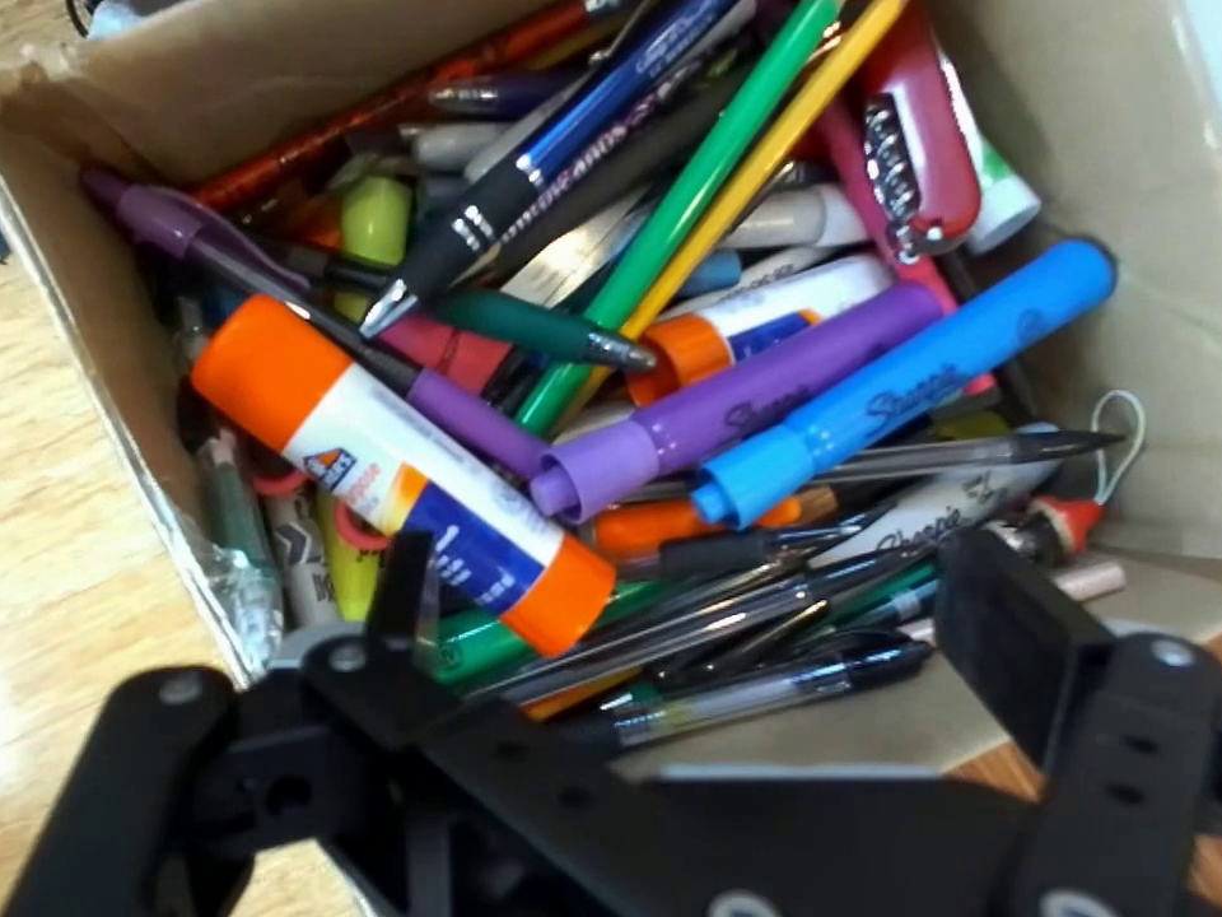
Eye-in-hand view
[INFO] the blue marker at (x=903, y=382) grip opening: 1.7 cm
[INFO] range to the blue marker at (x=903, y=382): 22.4 cm
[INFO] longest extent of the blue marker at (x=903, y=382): 12.3 cm
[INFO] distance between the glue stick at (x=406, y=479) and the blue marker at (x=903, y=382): 12.1 cm
